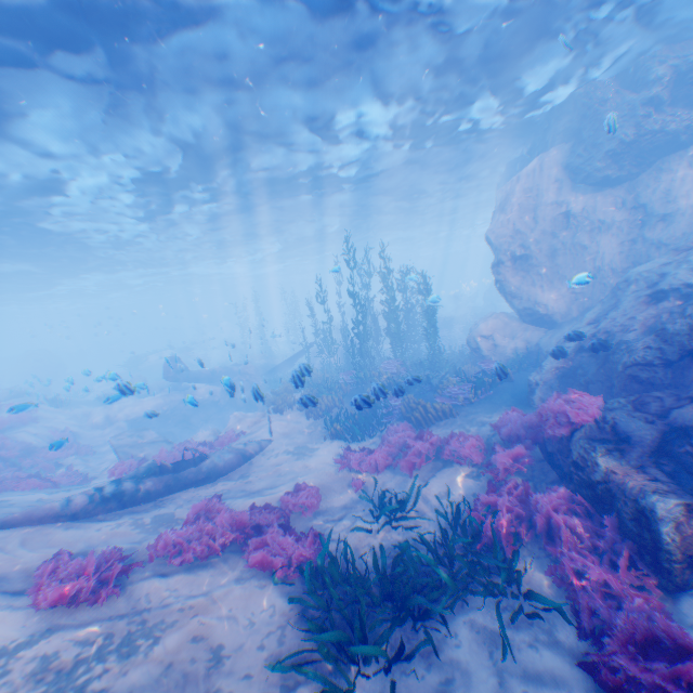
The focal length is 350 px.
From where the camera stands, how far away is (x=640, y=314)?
9.62m

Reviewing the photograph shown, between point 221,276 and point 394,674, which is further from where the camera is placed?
point 221,276

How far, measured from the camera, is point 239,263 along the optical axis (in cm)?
4528

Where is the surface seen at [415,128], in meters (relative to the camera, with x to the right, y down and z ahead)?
(3.29, -10.43, 16.56)

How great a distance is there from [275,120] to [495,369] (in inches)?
503

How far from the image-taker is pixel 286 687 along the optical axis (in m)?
4.60

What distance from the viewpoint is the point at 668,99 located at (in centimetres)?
1327

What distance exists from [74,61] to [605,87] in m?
19.3

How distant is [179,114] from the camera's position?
1259cm

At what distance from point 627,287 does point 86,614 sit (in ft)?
52.2

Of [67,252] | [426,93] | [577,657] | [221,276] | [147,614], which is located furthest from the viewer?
[221,276]

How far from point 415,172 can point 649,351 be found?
18662mm

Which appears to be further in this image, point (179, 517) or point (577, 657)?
point (179, 517)

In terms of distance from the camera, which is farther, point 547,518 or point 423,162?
point 423,162

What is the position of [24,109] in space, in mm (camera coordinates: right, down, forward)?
(-10314, -7575, 11094)

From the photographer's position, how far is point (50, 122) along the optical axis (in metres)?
11.9

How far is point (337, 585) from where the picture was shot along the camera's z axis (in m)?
6.26

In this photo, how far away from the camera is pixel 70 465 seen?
1470cm

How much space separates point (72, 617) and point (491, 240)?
18.5 meters

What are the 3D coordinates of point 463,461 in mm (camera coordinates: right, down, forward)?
(2993, 2938, 8828)

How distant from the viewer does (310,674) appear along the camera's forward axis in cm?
454

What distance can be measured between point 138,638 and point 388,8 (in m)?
15.0

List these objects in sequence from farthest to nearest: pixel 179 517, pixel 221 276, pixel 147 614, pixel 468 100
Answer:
pixel 221 276
pixel 468 100
pixel 179 517
pixel 147 614
